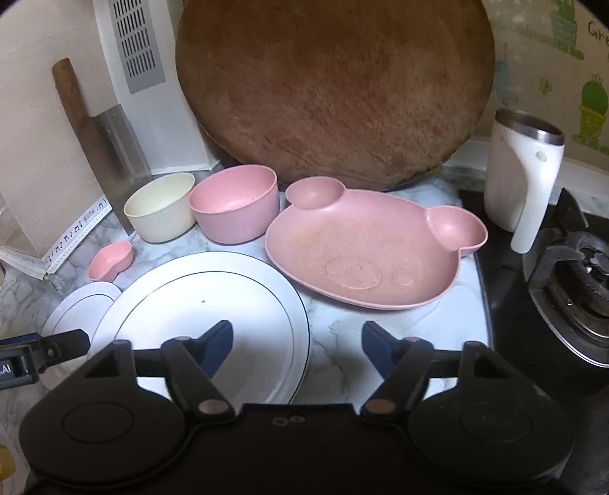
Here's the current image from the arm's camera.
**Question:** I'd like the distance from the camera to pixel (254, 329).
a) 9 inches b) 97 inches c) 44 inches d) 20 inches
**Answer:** a

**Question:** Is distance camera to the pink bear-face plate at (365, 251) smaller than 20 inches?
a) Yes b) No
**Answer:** a

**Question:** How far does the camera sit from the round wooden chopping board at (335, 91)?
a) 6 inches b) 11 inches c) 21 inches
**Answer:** b

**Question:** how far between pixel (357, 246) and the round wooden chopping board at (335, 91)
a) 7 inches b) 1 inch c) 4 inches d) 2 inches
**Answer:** a

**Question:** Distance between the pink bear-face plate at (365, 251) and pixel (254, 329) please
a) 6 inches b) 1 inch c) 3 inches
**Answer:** a

